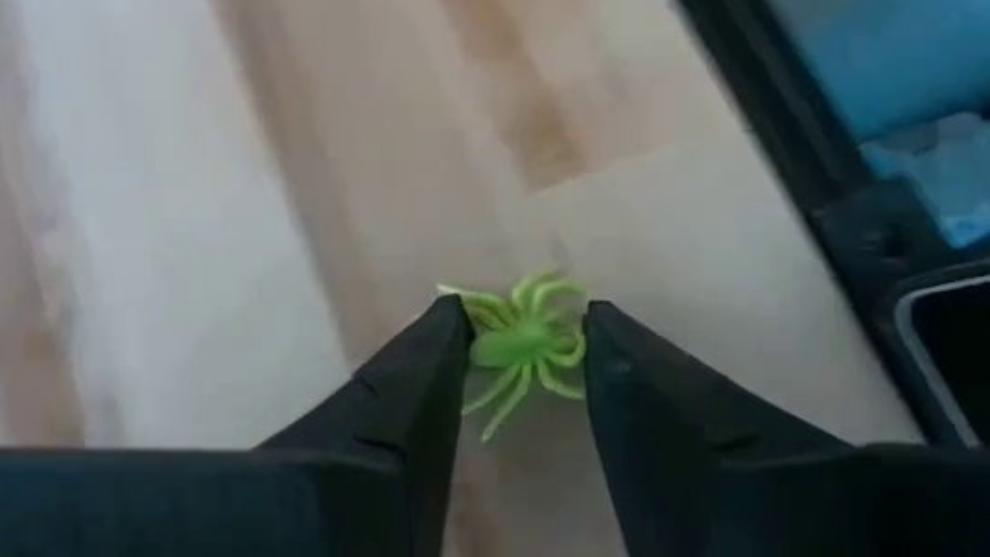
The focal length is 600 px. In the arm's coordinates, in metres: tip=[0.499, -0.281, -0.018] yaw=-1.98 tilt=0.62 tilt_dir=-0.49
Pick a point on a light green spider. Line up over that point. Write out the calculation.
Light green spider: at (528, 342)
Where the gripper would land: (527, 333)
Error right in the image ≈ 0.000 m
Error up in the image ≈ -0.002 m
Image right, in the arm's axes = (cos(yaw), sin(yaw)) = (cos(-1.98), sin(-1.98)) = (-0.398, -0.917)
Image up, in the arm's axes = (-sin(yaw), cos(yaw)) = (0.917, -0.398)
Move = error right * image right + error up * image up = 0.000 * (-0.398, -0.917) + (-0.002) * (0.917, -0.398) = (-0.002, 0.001) m
New position = tip + move = (0.499, -0.281) + (-0.002, 0.001) = (0.497, -0.280) m
Distance to move = sqrt((-0.002)^2 + 0.001^2) = 0.002 m
Lined up to begin with (within 0.02 m)? 0.002 < 0.02, so yes
